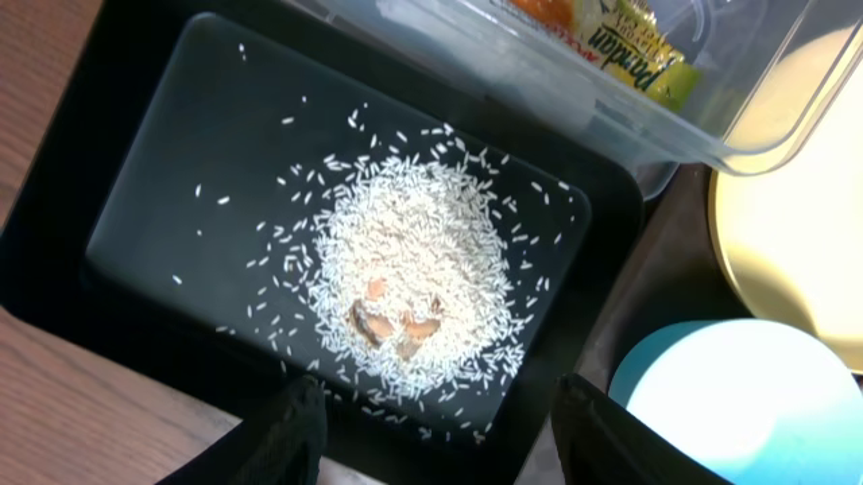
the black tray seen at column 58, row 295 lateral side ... left
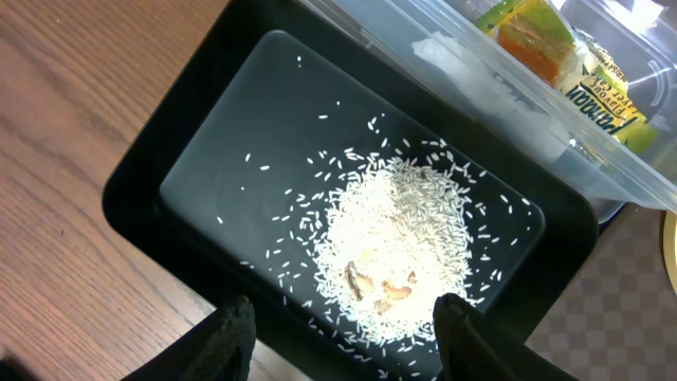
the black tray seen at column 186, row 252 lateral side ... left
